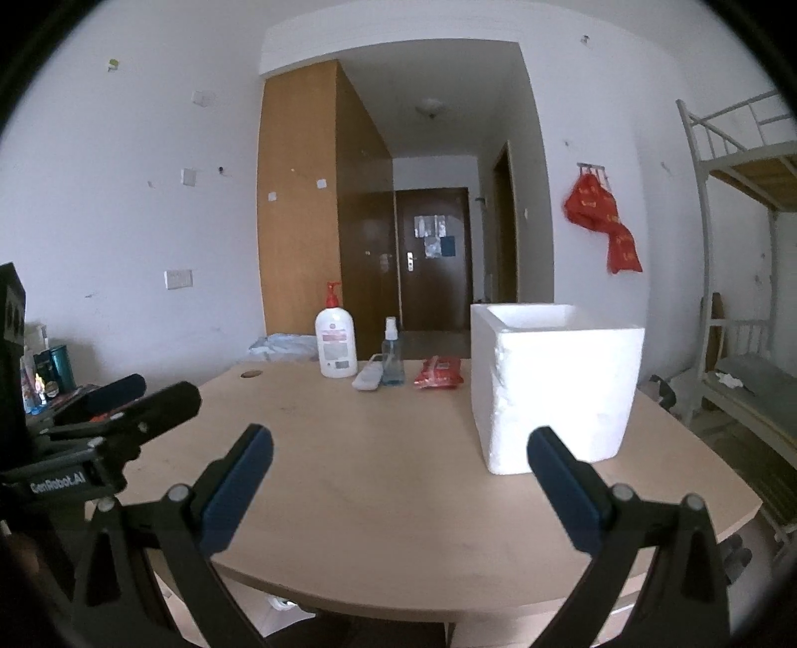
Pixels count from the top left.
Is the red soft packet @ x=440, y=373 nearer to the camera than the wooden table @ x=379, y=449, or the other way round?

Pretty sure it's the wooden table.

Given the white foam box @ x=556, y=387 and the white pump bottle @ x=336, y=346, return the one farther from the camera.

It's the white pump bottle.

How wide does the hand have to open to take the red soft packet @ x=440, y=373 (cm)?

Roughly 7.5 cm.

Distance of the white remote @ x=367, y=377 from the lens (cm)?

Estimated at 58.1 cm.

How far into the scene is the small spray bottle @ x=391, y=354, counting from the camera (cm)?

That's 57.3 cm.

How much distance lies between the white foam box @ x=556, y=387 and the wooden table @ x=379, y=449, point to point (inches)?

Somewhere around 9.0 in.

